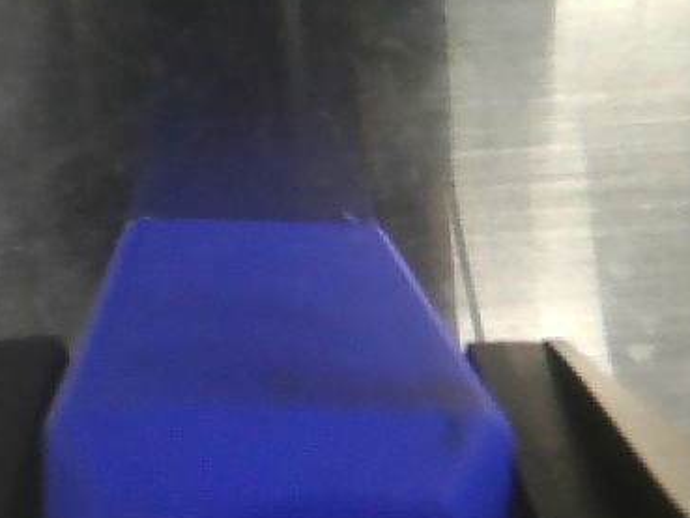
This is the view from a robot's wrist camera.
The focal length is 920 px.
the surface at (393, 161) depth beyond the surface at (498, 373) = 4.5 centimetres
d(the surface at (455, 393), the surface at (253, 199)) = 6.9 centimetres
greater camera distance (the surface at (475, 259), the surface at (502, 446)) = the surface at (475, 259)
the surface at (455, 393) camera depth = 8.8 centimetres
